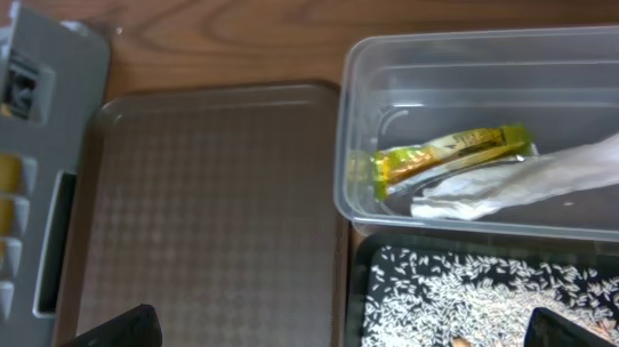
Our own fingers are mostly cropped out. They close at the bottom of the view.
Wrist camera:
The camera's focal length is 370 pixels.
The distance from the fingertips to the dark brown serving tray at (x=208, y=239) is 30.4 cm.
